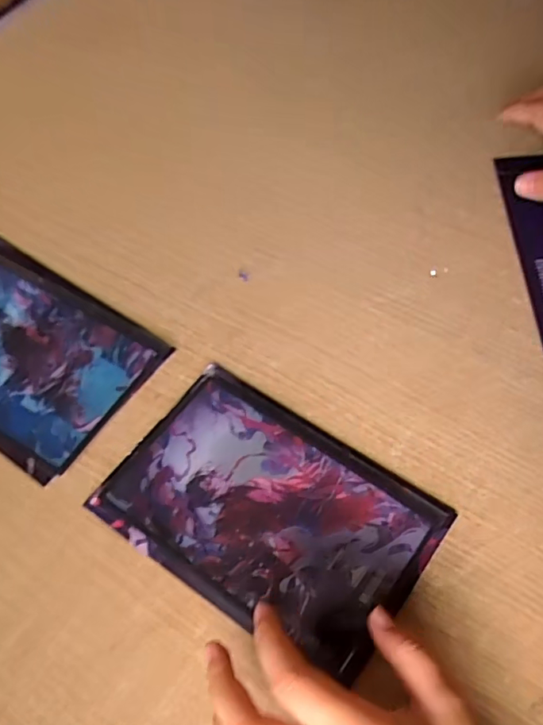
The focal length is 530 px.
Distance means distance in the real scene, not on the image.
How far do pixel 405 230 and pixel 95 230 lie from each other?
0.782 ft

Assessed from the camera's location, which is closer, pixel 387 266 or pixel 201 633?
pixel 201 633

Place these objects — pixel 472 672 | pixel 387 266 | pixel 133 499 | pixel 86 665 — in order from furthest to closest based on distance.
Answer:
pixel 387 266 > pixel 133 499 > pixel 86 665 > pixel 472 672

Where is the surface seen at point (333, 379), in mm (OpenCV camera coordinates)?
(43, 15, 355)

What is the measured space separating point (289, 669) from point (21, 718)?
0.528ft

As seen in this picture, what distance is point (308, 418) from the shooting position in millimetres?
338

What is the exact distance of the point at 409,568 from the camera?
10.75 inches

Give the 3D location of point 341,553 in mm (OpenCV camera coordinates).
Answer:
(41, 109, 281)

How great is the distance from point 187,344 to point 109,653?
0.203 m

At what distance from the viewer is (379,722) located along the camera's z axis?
0.184 metres

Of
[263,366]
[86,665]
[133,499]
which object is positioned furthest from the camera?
[263,366]

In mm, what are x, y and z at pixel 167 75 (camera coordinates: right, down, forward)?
(-128, -361, 805)

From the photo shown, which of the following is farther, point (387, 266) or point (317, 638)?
point (387, 266)

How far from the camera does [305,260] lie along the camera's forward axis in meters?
0.414

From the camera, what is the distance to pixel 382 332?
371mm

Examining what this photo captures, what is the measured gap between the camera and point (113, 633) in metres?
0.276

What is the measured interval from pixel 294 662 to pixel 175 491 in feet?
0.458

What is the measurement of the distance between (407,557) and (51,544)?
20.8cm

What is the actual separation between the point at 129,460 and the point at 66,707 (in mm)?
140

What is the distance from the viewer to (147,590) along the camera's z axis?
11.30 inches

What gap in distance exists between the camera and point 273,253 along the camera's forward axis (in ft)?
1.385

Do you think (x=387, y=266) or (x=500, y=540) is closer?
(x=500, y=540)

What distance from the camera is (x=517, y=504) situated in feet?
0.958
